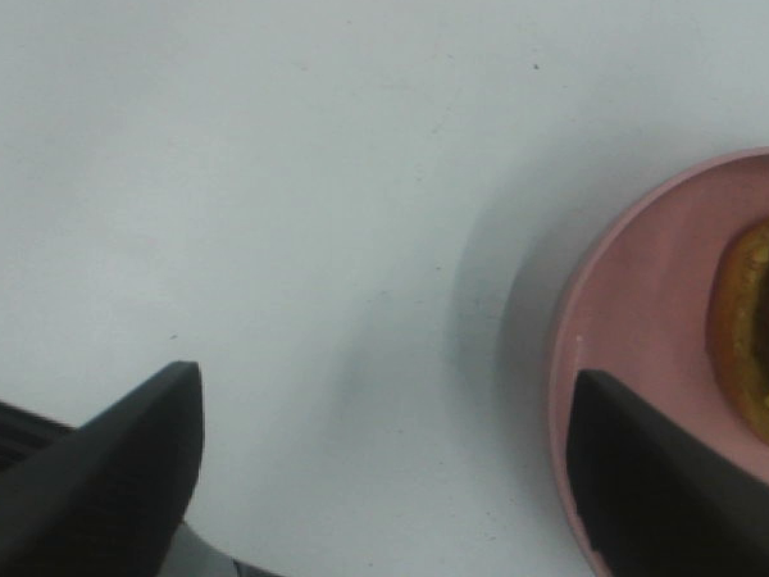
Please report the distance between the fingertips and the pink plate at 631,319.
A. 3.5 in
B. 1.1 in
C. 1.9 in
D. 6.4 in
D
